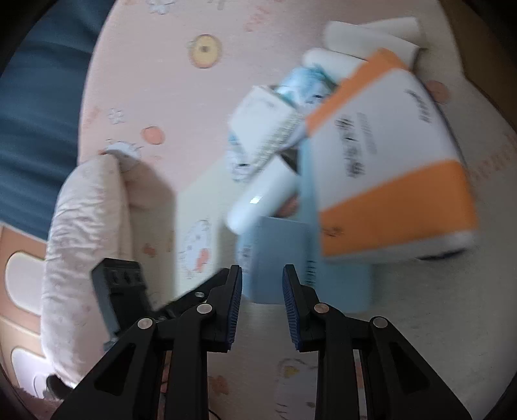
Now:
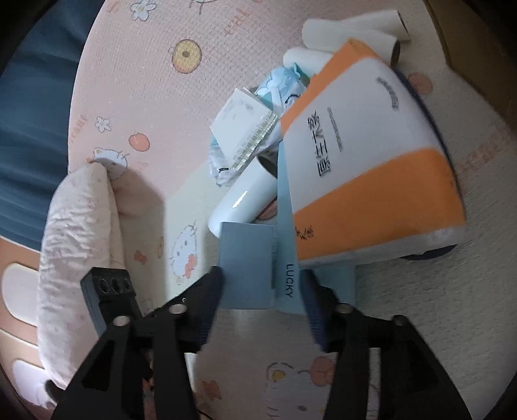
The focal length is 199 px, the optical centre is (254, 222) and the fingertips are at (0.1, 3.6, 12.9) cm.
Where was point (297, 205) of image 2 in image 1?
[324, 204]
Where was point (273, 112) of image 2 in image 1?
[296, 111]
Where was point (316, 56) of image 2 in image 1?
[337, 57]
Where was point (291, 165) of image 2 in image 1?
[319, 165]
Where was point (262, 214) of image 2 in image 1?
[281, 211]
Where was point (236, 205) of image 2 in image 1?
[255, 202]
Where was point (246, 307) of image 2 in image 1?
[269, 301]
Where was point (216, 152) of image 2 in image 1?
[234, 147]
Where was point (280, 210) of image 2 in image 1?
[302, 208]
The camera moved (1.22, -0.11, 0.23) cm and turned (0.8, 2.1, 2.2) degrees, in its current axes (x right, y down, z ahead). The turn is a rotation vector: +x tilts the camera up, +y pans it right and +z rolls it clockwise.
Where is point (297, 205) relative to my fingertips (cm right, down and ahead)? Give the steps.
In image 1: (324, 204)
Lens distortion: too large to triangulate
Depth by eye ~ 11.2 cm
Right of the camera = (x - centre x) * depth / focal length = (297 - 254) * 11.2 / 199 = 2.4 cm
Down from the camera = (y - centre y) * depth / focal length = (205 - 222) * 11.2 / 199 = -1.0 cm
From the fingertips = (right, down, depth) - fingertips = (2.4, -1.0, 11.2) - (0.1, 3.6, 12.9) = (2.3, -4.6, -1.7) cm
Between the fingers? no
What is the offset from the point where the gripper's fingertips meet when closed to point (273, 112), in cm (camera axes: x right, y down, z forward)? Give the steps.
In image 1: (296, 111)
Lens distortion: too large to triangulate
Depth by eye ~ 17.1 cm
Right of the camera ~ 1.9 cm
Down from the camera ~ -10.5 cm
From the fingertips = (right, down, depth) - fingertips = (1.9, -10.5, 17.1) - (0.1, 3.6, 12.9) = (1.8, -14.1, 4.2) cm
Between the fingers? no
